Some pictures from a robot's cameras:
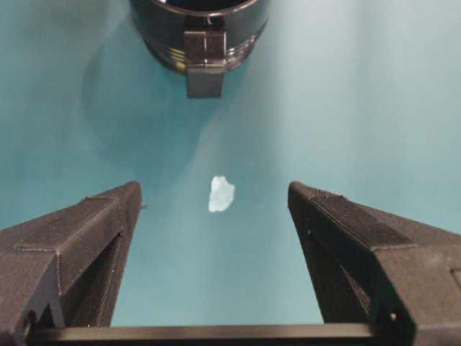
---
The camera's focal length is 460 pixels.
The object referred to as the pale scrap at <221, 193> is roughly nineteen millimetres long.
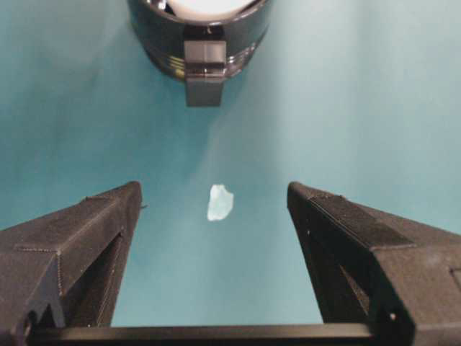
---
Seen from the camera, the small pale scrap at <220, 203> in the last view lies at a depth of two hundred twenty-nine millimetres.
